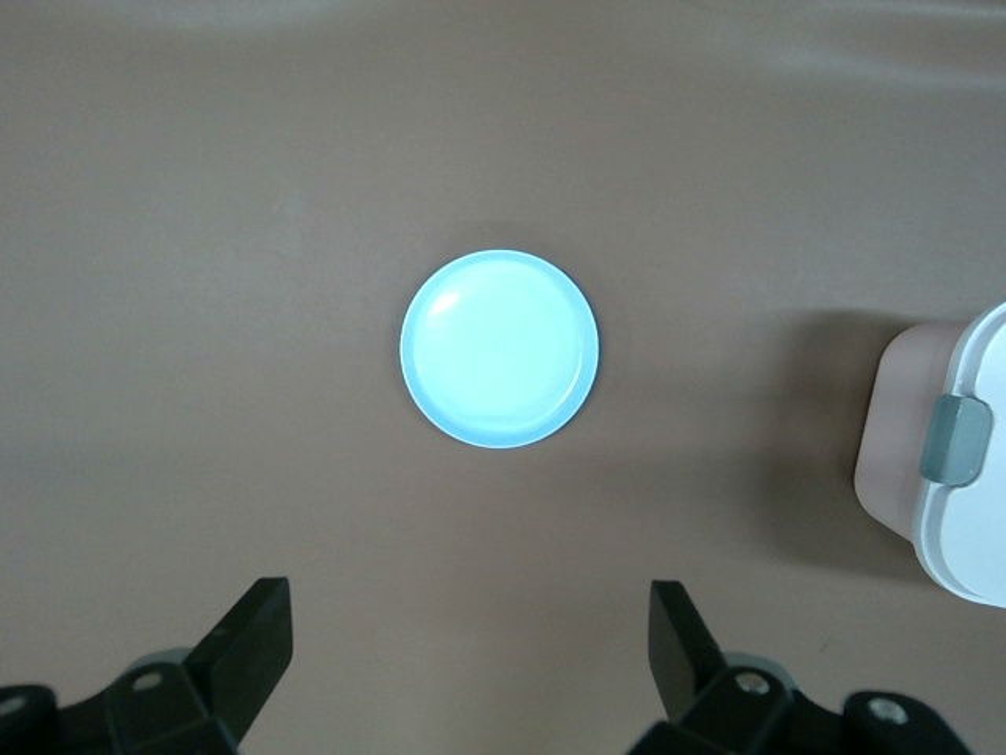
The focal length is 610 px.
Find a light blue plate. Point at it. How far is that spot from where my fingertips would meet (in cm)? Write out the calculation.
Where the fingertips would meet: at (469, 614), depth ≈ 16.4 cm
Light blue plate: at (500, 329), depth ≈ 58.3 cm
Ahead = object depth - fingertip depth = 58.3 - 16.4 = 41.9 cm
Right of the fingertips ≈ 0.3 cm
Down from the fingertips ≈ -11.4 cm
Straight-line distance = √(ahead² + right² + down²) = √(41.9² + 0.3² + (-11.4)²) = 43.4 cm
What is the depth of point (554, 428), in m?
0.577
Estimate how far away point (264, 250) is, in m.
0.580
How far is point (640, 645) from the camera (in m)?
0.616
